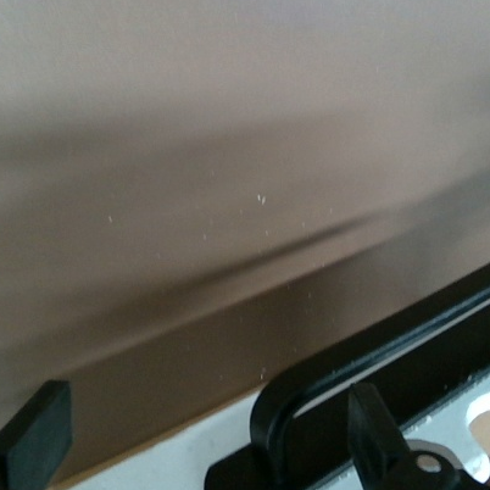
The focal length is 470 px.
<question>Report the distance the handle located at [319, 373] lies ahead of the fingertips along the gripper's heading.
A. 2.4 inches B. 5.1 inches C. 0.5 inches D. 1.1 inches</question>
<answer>D</answer>
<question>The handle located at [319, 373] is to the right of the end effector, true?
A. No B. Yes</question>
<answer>B</answer>
